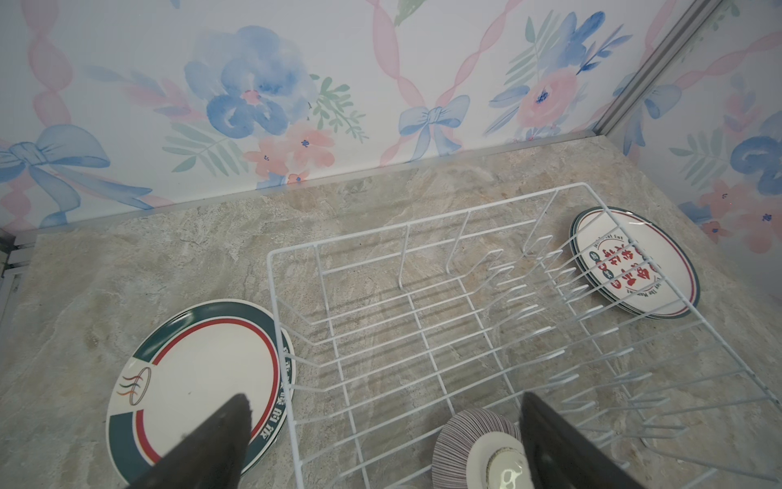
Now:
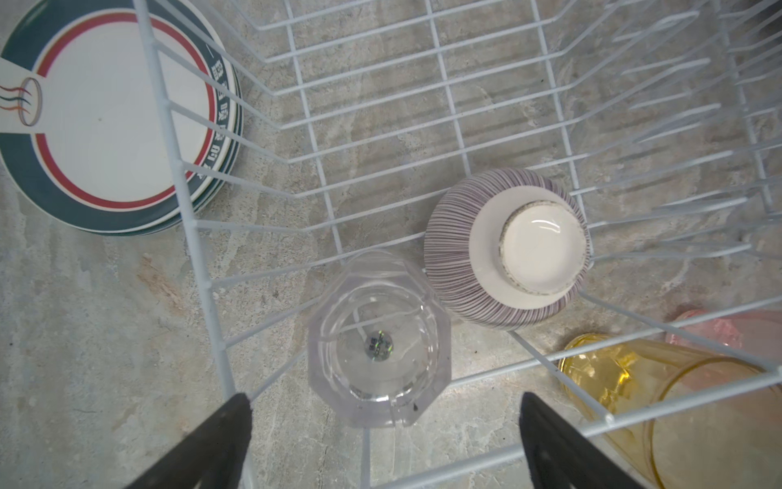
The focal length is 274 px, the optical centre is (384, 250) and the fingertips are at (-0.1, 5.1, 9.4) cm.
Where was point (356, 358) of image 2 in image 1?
out of view
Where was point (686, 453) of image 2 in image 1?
out of view
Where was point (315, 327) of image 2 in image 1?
out of view
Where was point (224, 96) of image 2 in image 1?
[285, 387]
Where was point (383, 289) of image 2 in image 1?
out of view
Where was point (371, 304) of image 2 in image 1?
out of view
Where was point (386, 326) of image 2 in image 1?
out of view
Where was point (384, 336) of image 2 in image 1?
out of view
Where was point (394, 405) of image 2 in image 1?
out of view
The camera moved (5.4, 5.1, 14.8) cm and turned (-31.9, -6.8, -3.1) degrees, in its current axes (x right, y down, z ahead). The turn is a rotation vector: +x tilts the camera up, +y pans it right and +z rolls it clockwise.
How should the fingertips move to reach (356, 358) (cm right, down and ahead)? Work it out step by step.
In image 1: out of view, so can't triangulate
Depth by eye ≈ 12.1 cm
Right of the camera ≈ -1.2 cm
Down from the camera ≈ 4.4 cm
From the fingertips = (right, down, depth) - fingertips = (-1.2, 4.4, 12.1) - (-0.1, 5.1, 9.4) = (-1.1, -0.7, 2.7) cm
Between the fingers? no
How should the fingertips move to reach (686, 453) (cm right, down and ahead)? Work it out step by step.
In image 1: out of view, so can't triangulate
Depth by eye ≈ 14.3 cm
Right of the camera ≈ 15.8 cm
Down from the camera ≈ 9.9 cm
From the fingertips = (right, down, depth) - fingertips = (15.8, 9.9, 14.3) - (-0.1, 5.1, 9.4) = (15.9, 4.8, 4.9) cm
Between the fingers? no
